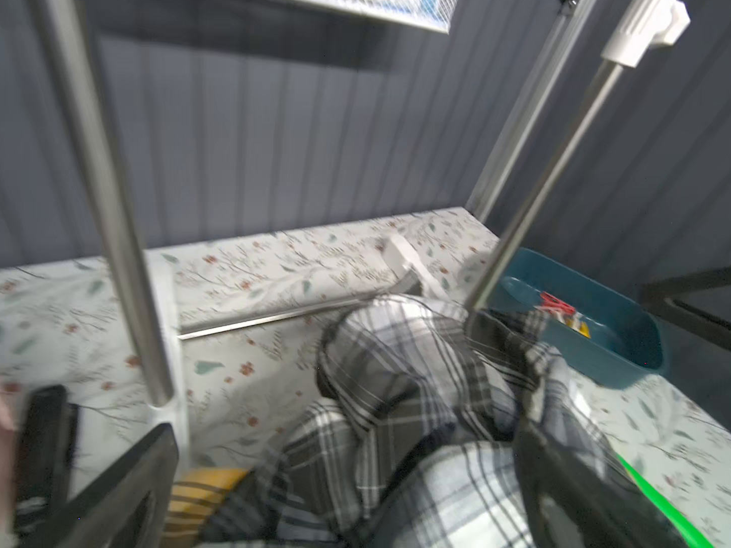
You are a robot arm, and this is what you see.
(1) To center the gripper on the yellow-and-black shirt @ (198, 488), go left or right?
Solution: left
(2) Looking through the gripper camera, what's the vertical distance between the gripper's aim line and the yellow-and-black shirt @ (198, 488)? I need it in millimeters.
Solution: down 150
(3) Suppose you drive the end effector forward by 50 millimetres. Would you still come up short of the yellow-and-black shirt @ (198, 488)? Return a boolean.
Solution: True
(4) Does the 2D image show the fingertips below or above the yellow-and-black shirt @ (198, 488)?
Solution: Above
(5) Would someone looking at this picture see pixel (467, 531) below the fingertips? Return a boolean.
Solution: True
